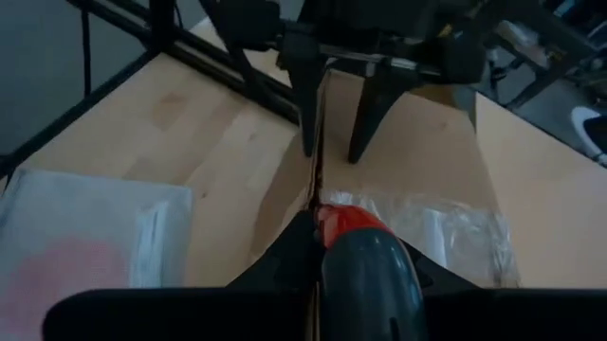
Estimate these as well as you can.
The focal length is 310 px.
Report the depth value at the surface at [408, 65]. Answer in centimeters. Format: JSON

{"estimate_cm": 23.1}

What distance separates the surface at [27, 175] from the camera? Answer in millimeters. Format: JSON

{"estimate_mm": 435}

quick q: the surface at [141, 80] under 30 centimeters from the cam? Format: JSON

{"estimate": false}

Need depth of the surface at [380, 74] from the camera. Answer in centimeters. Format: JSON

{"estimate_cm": 23.3}

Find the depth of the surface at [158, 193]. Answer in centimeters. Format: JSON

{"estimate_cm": 48.5}

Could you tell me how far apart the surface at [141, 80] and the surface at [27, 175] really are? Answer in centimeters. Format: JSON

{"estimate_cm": 25.0}

